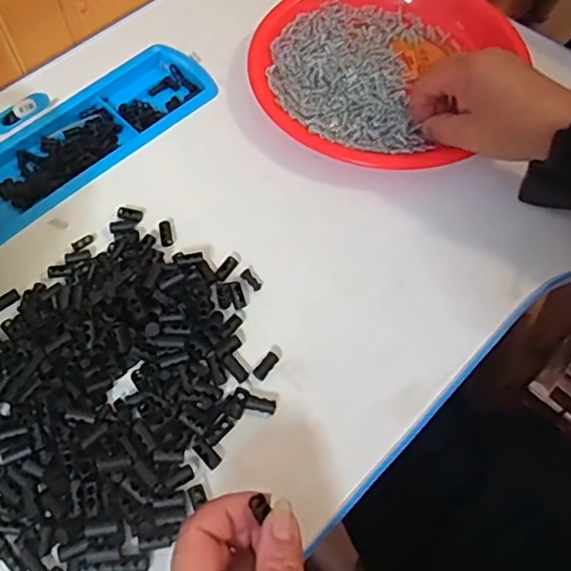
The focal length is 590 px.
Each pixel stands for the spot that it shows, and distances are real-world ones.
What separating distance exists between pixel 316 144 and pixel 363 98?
0.215 feet

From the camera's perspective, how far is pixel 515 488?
532 mm

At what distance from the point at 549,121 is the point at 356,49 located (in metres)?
0.188

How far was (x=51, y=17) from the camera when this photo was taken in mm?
484

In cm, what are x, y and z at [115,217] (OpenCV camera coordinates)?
(-12.9, -5.3, 43.2)

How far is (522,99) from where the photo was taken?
39.2cm

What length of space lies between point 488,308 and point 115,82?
14.34 inches

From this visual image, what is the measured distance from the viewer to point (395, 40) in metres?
0.516

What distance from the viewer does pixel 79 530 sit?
339mm

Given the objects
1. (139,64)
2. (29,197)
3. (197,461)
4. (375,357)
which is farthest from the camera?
(139,64)

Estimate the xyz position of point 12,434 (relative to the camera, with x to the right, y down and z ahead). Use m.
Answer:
(-0.166, 0.087, 0.361)

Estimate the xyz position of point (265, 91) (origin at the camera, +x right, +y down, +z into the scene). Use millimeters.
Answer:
(-18, -162, 467)

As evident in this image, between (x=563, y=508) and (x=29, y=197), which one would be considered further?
(x=563, y=508)

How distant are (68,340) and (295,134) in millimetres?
225

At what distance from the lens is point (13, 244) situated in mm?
420

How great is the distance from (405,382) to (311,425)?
67 millimetres

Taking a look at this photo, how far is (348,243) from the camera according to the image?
428mm

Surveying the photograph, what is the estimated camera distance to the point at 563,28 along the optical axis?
0.761 metres

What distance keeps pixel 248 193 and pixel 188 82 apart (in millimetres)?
142

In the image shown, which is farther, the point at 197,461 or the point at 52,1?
the point at 52,1

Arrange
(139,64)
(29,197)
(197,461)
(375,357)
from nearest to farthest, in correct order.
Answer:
1. (197,461)
2. (375,357)
3. (29,197)
4. (139,64)

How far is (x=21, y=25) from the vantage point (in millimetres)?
468
